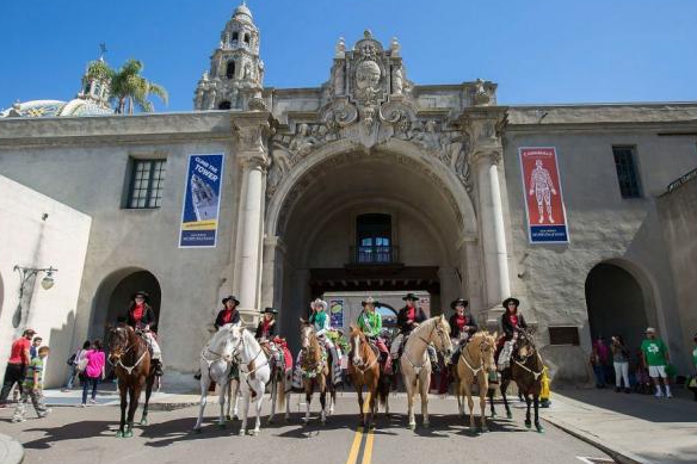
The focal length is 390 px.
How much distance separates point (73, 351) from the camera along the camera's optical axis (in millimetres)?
16660

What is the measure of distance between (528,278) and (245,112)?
14266 mm

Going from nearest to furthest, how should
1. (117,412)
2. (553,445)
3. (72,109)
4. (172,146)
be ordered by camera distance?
(553,445) → (117,412) → (172,146) → (72,109)

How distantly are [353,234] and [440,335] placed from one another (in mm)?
13833

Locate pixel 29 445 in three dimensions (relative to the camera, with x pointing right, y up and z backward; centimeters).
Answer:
(-623, -419, -798)

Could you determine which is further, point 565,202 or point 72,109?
point 72,109

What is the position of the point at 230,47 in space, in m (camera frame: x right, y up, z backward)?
(-18.22, 28.88, -62.24)

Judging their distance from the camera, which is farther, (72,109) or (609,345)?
(72,109)

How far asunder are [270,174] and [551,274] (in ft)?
43.0

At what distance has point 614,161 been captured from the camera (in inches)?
669

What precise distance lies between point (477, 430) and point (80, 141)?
20828 mm

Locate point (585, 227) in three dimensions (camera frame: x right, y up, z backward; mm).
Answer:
(10207, 209, -16291)

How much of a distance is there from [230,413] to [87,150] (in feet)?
51.3

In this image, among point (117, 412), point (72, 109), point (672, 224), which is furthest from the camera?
point (72, 109)

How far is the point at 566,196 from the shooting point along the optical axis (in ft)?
54.8

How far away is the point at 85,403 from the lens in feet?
41.9

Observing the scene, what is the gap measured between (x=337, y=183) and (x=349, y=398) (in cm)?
1067

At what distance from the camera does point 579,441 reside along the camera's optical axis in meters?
7.58

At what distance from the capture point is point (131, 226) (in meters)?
17.9

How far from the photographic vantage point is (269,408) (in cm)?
1187

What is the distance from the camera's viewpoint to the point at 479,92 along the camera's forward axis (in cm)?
1751

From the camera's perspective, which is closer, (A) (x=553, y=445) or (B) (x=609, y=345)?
(A) (x=553, y=445)

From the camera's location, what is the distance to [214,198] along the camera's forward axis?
17919mm
